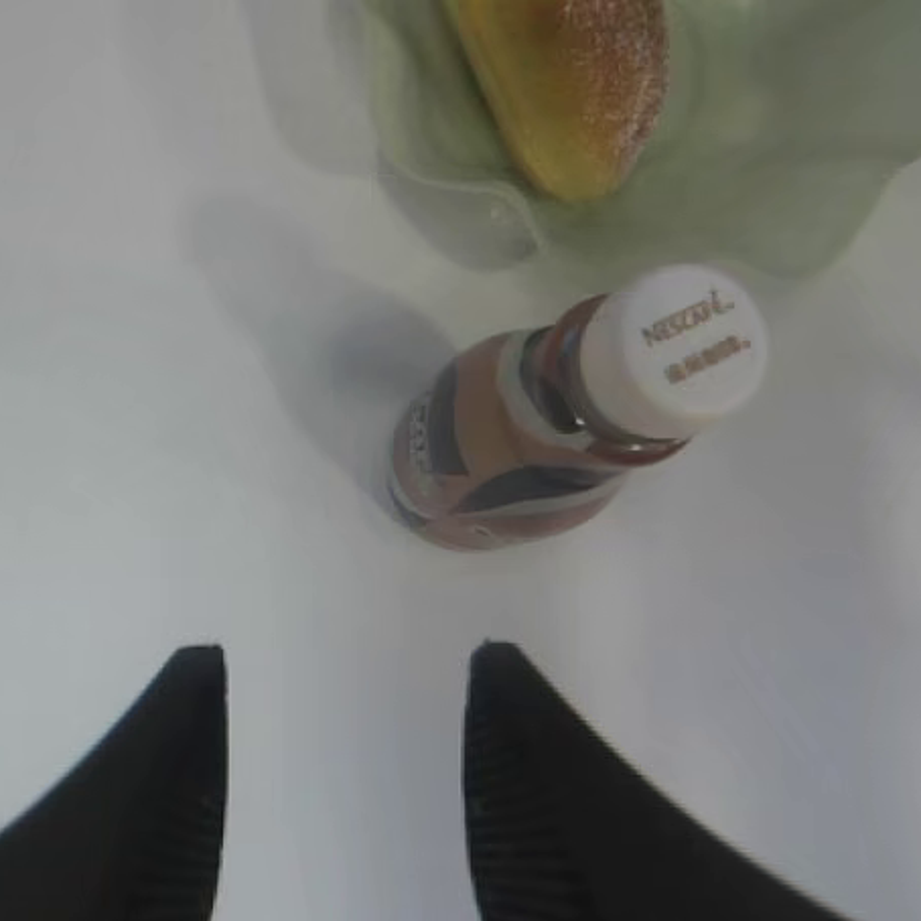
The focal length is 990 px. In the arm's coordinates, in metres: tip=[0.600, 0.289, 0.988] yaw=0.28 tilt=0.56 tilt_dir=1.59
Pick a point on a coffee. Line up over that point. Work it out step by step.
Coffee: pixel (573, 416)
Spot straight below the gripper: (235, 658)
Error right in the picture ≈ 0.062 m
Error up in the picture ≈ 0.056 m
Picture right, in the arm's axes = (cos(yaw), sin(yaw)) = (cos(0.28), sin(0.28)) = (0.961, 0.276)
Picture up, in the arm's axes = (-sin(yaw), cos(yaw)) = (-0.276, 0.961)
Move = error right · picture right + error up · picture up = 0.062 · (0.961, 0.276) + 0.056 · (-0.276, 0.961) = (0.044, 0.071) m
Goal = tip + move = (0.600, 0.289) + (0.044, 0.071) = (0.644, 0.360) m
Distance to move = √(0.044² + 0.071²) = 0.084 m
Lined up before the move (within 0.02 m)? 0.084 ≥ 0.02, so no
